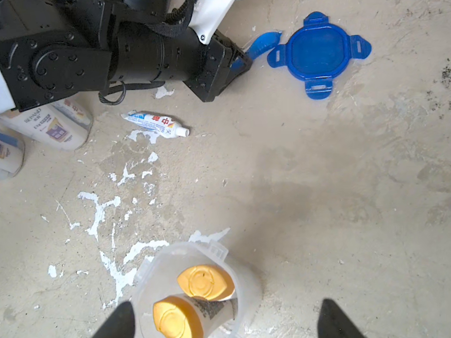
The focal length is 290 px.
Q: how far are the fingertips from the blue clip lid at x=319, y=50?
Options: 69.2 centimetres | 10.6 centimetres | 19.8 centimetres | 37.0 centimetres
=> 37.0 centimetres
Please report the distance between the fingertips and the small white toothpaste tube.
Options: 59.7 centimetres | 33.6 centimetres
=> 33.6 centimetres
